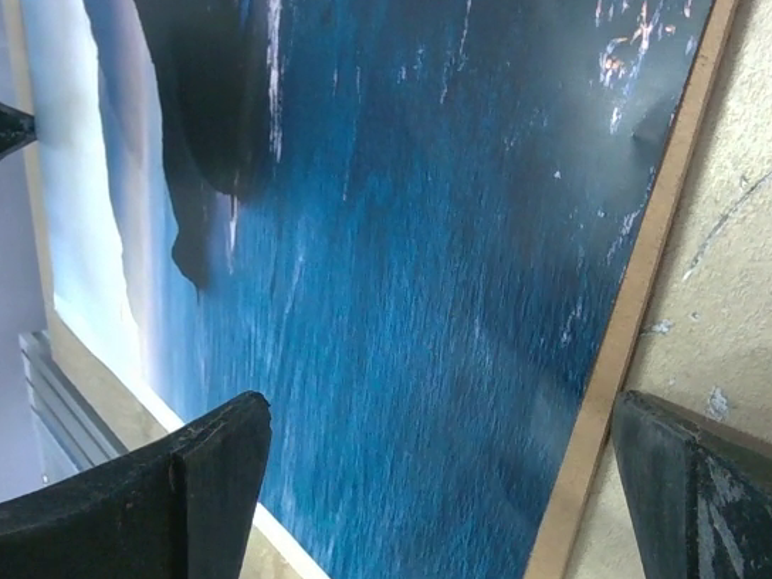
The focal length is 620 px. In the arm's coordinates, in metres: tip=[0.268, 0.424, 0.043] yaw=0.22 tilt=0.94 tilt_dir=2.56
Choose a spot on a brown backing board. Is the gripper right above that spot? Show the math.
Brown backing board: at (681, 142)
Spot straight below the gripper: (516, 374)
Offset right in the image ~ 0.041 m
Offset up in the image ~ 0.060 m
Image right, in the arm's axes = (cos(yaw), sin(yaw)) = (cos(0.22), sin(0.22)) = (0.976, 0.218)
Image up, in the arm's axes = (-sin(yaw), cos(yaw)) = (-0.218, 0.976)
Move = offset right * image right + offset up * image up = 0.041 * (0.976, 0.218) + 0.060 * (-0.218, 0.976) = (0.027, 0.067) m
New position = tip + move = (0.268, 0.424) + (0.027, 0.067) = (0.295, 0.491) m
Distance to move = sqrt(0.027**2 + 0.067**2) = 0.072 m
Lined up (within 0.02 m)? 0.072 >= 0.02, so no
